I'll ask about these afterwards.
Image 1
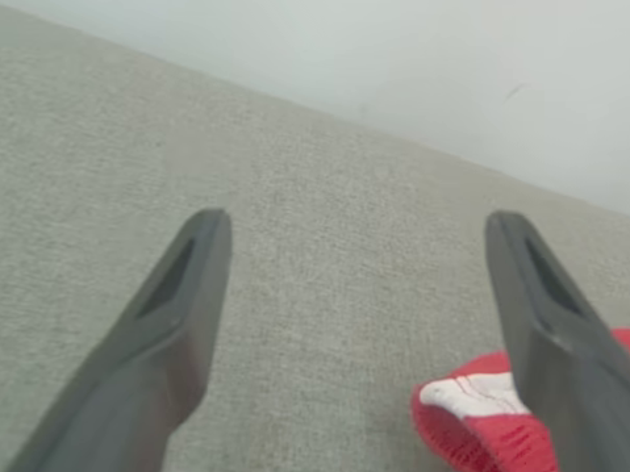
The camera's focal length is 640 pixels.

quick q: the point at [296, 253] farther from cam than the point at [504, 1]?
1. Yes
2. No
2. No
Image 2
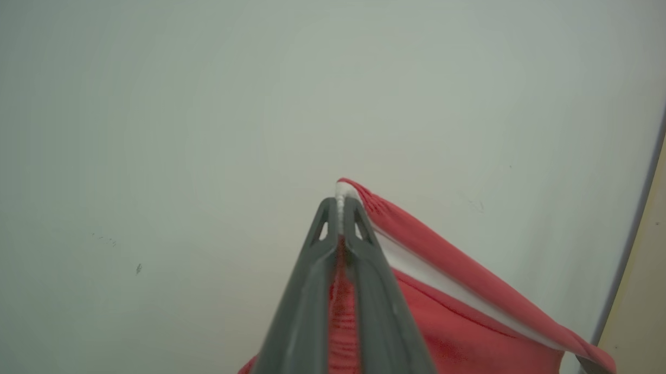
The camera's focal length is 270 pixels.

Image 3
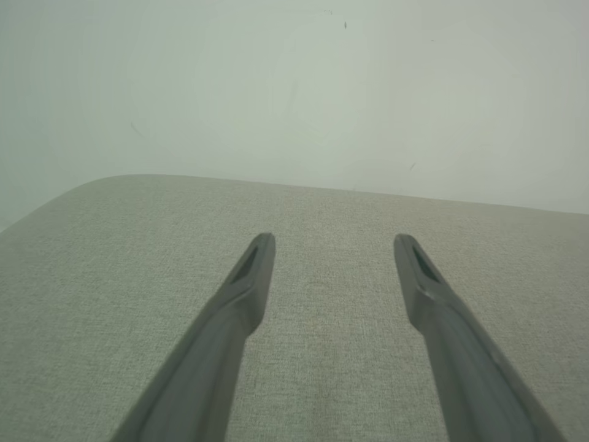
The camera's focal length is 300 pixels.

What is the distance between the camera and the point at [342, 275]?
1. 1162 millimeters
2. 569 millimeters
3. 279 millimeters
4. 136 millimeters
3. 279 millimeters
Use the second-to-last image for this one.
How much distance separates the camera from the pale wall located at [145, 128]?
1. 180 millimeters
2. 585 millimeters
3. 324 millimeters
3. 324 millimeters
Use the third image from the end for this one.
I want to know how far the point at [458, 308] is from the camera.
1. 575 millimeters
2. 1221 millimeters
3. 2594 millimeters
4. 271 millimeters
4. 271 millimeters
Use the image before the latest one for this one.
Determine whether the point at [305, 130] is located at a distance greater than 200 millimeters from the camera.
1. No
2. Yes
2. Yes
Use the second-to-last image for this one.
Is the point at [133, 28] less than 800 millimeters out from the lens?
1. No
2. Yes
2. Yes
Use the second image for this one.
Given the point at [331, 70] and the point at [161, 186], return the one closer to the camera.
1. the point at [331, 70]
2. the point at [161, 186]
2. the point at [161, 186]
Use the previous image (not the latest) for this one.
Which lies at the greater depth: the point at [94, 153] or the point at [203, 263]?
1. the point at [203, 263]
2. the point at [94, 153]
1. the point at [203, 263]
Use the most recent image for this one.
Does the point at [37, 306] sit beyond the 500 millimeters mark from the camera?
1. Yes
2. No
2. No
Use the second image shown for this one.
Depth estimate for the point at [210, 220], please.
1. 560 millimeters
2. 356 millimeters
2. 356 millimeters
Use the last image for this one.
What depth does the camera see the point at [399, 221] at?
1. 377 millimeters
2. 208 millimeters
1. 377 millimeters
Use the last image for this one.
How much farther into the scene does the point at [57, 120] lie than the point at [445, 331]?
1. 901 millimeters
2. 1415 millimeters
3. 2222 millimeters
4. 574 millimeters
4. 574 millimeters
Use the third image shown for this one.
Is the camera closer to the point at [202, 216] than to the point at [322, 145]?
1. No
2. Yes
2. Yes
